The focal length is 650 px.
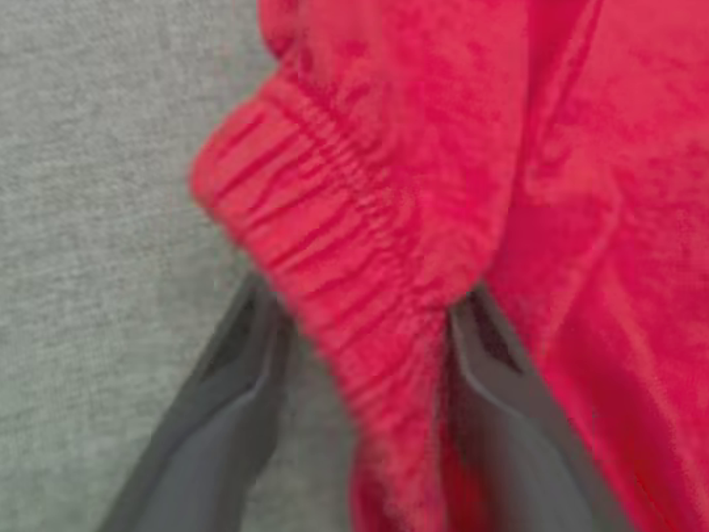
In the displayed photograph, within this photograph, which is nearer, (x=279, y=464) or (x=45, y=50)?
(x=279, y=464)

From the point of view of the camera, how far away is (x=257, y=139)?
0.295 feet

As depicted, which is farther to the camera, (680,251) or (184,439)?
(680,251)

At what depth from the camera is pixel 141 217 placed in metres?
0.107

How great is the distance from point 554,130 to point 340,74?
0.040 meters

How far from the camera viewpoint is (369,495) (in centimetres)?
9.1

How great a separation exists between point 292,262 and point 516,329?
35 mm

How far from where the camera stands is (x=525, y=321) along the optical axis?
0.096m

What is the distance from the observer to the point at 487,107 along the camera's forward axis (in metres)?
0.101

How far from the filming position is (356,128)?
0.094 m

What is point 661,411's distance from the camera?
0.295 feet

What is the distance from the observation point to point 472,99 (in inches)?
3.97

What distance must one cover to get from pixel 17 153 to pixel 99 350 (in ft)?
0.132

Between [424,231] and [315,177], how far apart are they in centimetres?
1.9

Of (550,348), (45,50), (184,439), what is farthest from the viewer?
(45,50)

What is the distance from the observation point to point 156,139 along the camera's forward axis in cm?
11.4

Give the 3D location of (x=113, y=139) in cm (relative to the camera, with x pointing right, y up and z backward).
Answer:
(-4.2, 2.2, -11.3)

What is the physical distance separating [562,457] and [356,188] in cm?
4.5

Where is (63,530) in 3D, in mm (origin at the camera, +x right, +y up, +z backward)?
(-39, -35, -88)

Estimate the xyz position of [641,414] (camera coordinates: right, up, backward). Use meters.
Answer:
(0.041, -0.021, -0.091)

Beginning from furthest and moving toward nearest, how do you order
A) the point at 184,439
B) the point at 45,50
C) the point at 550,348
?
1. the point at 45,50
2. the point at 550,348
3. the point at 184,439

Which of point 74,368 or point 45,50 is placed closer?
point 74,368

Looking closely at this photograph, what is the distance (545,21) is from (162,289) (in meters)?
0.079
